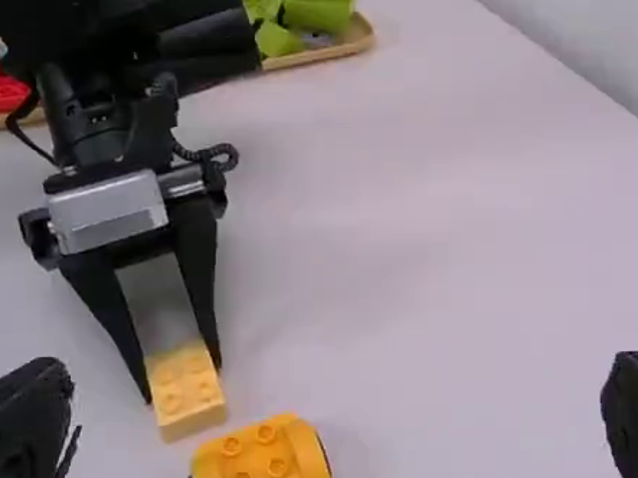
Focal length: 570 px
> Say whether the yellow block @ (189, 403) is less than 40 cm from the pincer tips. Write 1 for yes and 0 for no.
1
